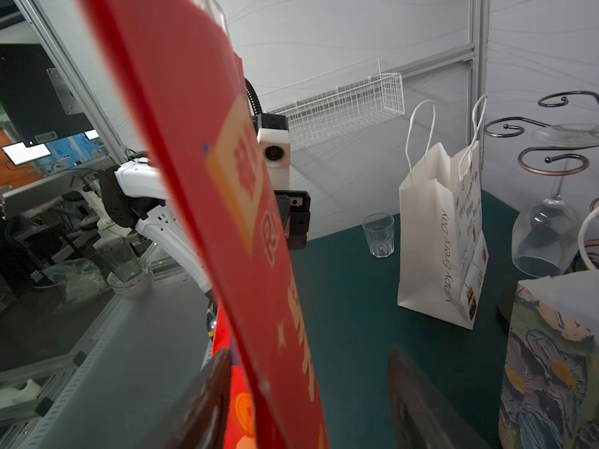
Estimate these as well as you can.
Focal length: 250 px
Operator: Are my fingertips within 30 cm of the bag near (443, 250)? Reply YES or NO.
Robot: NO
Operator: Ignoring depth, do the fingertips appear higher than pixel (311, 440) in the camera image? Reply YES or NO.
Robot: YES
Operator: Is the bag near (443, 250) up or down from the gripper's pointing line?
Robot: down
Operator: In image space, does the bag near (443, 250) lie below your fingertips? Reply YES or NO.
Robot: NO
